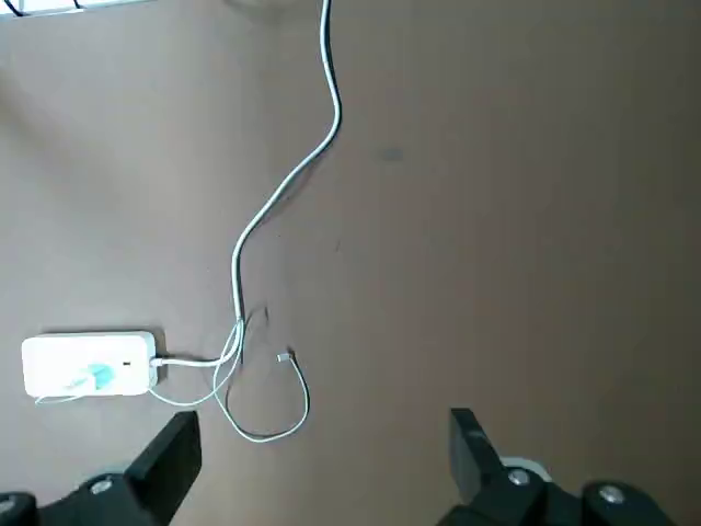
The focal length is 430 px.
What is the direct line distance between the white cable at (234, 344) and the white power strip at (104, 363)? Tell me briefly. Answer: Looks like 18.6 cm.
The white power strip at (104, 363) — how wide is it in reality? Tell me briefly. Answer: About 9.0 cm across.
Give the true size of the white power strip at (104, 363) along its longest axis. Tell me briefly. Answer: around 18.7 cm
